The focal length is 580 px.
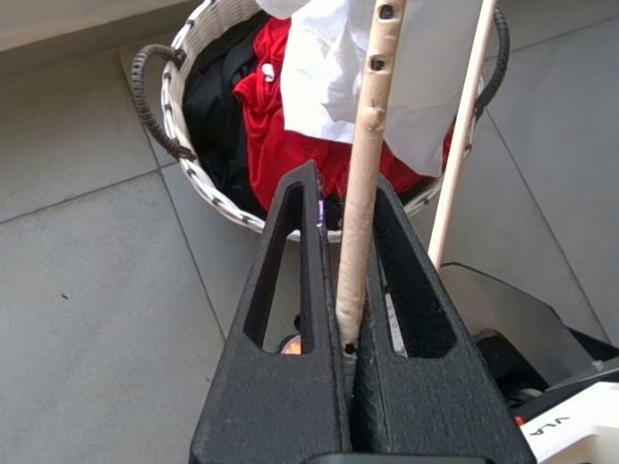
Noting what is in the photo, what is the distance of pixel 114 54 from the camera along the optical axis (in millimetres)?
1011

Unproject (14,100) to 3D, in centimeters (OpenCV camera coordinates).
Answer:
(-50.9, -22.7, 96.4)

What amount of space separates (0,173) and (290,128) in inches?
22.16

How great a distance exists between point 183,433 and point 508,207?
2.251 ft

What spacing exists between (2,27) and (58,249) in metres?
0.351

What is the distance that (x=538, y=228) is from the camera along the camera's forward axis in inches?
42.68

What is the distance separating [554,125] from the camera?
3.772ft

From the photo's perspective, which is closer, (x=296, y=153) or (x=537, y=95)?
(x=296, y=153)

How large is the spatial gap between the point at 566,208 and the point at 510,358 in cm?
50.5

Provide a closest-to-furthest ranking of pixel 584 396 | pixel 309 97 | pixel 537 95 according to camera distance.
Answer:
pixel 584 396 < pixel 309 97 < pixel 537 95

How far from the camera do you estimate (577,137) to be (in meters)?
1.151

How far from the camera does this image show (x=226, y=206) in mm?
643

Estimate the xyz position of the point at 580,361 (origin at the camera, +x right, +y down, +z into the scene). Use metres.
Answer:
(0.334, 0.160, 0.742)

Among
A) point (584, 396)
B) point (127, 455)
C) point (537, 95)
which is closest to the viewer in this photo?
point (584, 396)

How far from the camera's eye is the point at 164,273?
93.4 centimetres

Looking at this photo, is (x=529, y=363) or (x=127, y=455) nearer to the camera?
(x=529, y=363)

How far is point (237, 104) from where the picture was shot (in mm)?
694

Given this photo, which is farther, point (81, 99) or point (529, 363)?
point (81, 99)

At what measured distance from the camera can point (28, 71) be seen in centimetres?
95.8

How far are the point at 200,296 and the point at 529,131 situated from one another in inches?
27.58

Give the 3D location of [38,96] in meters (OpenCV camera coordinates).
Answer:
(-0.471, -0.236, 0.973)

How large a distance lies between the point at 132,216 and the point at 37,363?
267 mm

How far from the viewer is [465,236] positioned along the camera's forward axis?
1.057 metres
